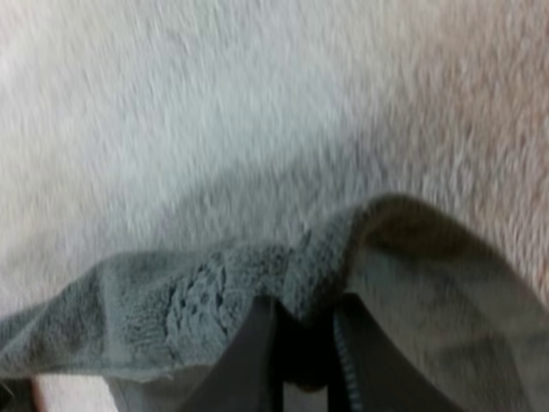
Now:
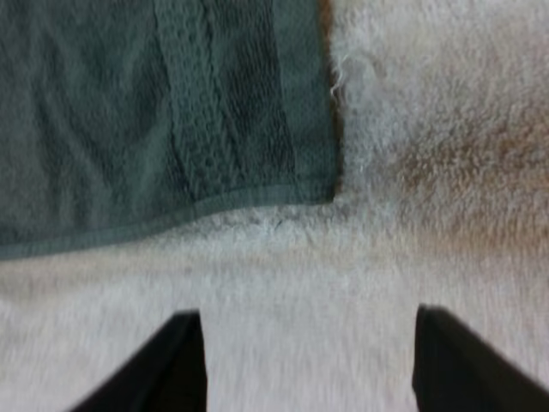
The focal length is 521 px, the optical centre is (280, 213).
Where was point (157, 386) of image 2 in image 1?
on the gripper
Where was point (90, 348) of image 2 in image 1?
out of view
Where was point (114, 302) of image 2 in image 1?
out of view
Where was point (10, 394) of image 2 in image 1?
out of view
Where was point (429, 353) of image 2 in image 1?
on the gripper
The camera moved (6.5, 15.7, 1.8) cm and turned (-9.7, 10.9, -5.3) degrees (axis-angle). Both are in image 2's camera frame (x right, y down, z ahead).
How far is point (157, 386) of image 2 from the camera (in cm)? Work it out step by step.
Same point in image 1: it moves with the camera, so can't triangulate
Depth ~ 7.6 cm
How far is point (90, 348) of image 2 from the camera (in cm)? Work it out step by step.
Same point in image 1: out of view, so can't triangulate
Depth ~ 28.9 cm
